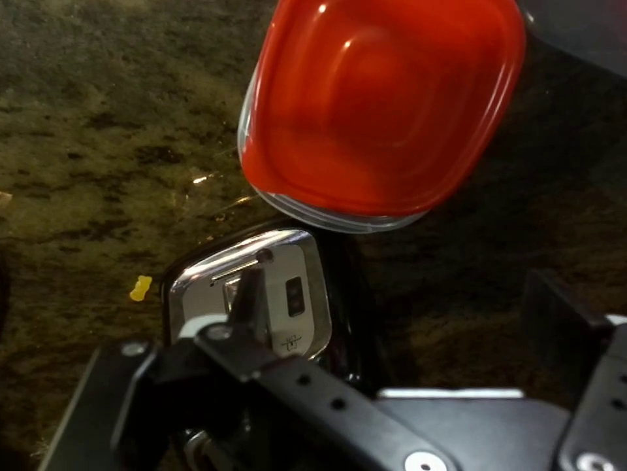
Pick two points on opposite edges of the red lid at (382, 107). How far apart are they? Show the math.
True size ≈ 15.5 cm
Edges: (253, 107), (504, 107)
Size in pixels = 504 - 253 = 251 px
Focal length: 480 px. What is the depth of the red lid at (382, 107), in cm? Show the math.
Distance from the camera = focal length · true size / size in pixels = 480 · 15.5 / 251 = 29.6 cm
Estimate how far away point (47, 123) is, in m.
0.36
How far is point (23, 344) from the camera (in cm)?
47.2
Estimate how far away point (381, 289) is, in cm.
51.1
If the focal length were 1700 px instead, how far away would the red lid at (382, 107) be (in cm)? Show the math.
Distance from the camera = focal length · true size / size in pixels = 1700 · 15.5 / 251 = 105.0 cm
